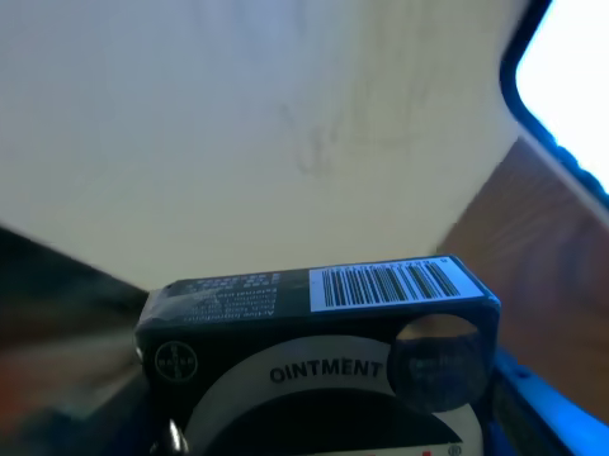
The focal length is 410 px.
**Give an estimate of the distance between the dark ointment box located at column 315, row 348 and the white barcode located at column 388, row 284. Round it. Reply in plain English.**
That's roughly 2 cm.

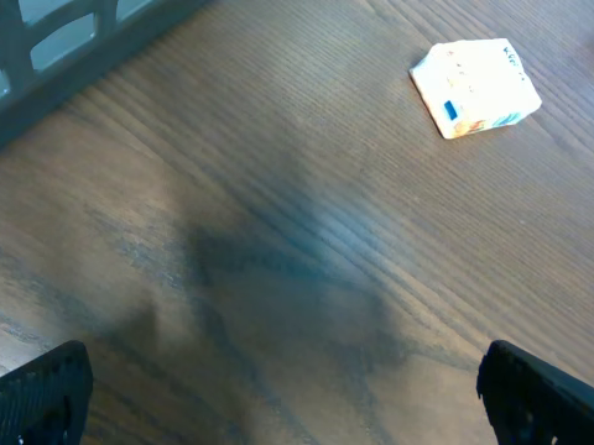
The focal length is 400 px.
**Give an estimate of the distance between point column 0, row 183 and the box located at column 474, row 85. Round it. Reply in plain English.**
That's roughly 24 cm.

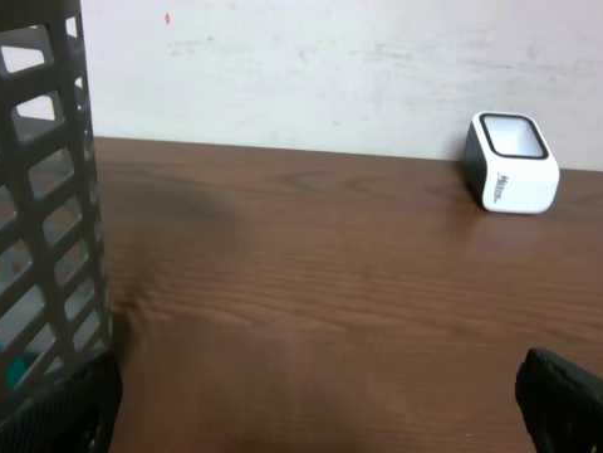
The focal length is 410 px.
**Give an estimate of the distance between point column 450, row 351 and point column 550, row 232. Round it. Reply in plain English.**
That's roughly 24 cm.

